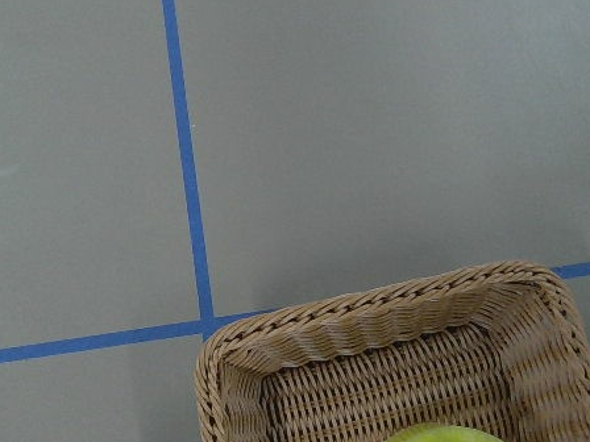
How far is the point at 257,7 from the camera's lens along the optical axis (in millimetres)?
526

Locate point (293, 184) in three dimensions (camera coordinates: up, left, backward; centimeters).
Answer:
(2.8, 0.2, -48.4)

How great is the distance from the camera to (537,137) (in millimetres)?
498

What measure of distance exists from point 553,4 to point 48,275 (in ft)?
1.545

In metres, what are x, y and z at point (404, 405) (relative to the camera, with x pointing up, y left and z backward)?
(-0.131, -0.078, -0.428)

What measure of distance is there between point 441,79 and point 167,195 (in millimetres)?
242

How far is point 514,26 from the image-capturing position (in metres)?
0.524

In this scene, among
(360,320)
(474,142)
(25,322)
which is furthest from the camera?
(474,142)

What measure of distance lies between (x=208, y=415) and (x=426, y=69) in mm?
326

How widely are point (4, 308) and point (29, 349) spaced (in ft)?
0.122

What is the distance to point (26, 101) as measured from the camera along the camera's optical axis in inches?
19.68

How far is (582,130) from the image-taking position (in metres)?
0.500

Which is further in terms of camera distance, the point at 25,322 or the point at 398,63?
the point at 398,63

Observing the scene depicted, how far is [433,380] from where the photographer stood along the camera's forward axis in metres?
0.430

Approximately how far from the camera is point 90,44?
514 millimetres

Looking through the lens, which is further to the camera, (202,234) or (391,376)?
(202,234)

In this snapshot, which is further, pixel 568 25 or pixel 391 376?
pixel 568 25

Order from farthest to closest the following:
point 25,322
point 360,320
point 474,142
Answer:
point 474,142 > point 25,322 > point 360,320

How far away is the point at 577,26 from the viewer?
52.5cm

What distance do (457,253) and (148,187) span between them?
0.808 feet

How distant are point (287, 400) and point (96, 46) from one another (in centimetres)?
32.7

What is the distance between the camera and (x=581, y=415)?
380 millimetres

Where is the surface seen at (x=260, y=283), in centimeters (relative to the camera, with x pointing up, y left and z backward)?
(-4.8, 2.7, -46.3)
